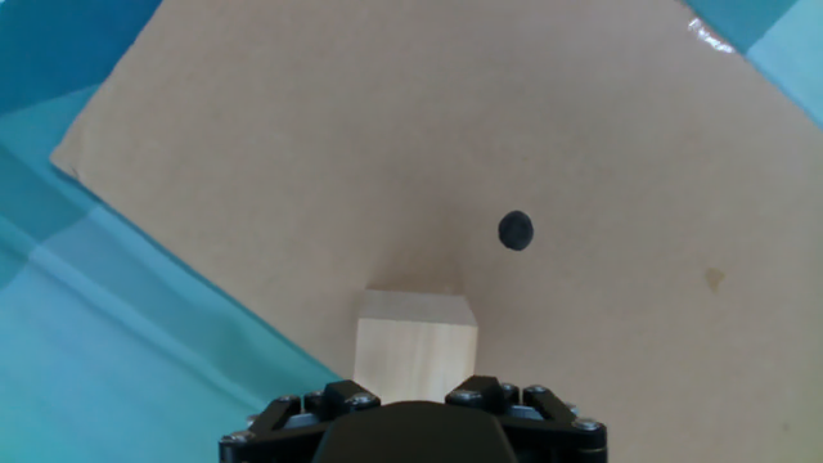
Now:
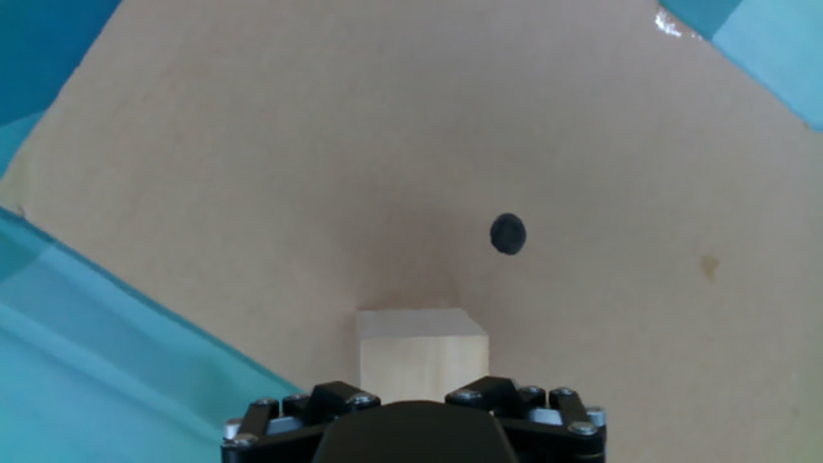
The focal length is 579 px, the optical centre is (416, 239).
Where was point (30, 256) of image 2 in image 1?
[80, 213]
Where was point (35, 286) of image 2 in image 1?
[83, 240]
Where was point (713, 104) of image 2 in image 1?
[736, 119]
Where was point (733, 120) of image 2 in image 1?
[756, 136]
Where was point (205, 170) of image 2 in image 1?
[237, 148]
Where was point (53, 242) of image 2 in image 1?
[100, 203]
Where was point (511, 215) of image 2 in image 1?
[520, 213]
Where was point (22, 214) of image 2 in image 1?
[76, 176]
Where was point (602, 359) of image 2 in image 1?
[597, 357]
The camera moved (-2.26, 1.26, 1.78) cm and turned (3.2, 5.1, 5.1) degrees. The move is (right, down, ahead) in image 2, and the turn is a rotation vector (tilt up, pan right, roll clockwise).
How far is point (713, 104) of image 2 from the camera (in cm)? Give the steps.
Same point in image 1: (736, 119)
Lens distortion: small
Corrected for the turn = (736, 119) rotated by (-3.2, -5.1, -5.1) degrees = (659, 133)
Shift in x = 659 - 713 = -54 px
Pixels from centre = 659 - 416 = 243 px
Depth = (focal length × move right - pixels from centre × move ahead) / shift = (579 × (-2.26) - 243 × 1.78) / (-54) = (-1308.54 - 432.54) / (-54) = -1741.08 / (-54) = 32.2 cm
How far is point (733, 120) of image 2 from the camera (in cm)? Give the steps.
Same point in image 1: (756, 136)
Lens distortion: small
Corrected for the turn = (756, 136) rotated by (-3.2, -5.1, -5.1) degrees = (679, 147)
Shift in x = 679 - 733 = -54 px
Pixels from centre = 679 - 416 = 263 px
Depth = (focal length × move right - pixels from centre × move ahead) / shift = (579 × (-2.26) - 263 × 1.78) / (-54) = (-1308.54 - 468.14) / (-54) = -1776.68 / (-54) = 32.9 cm
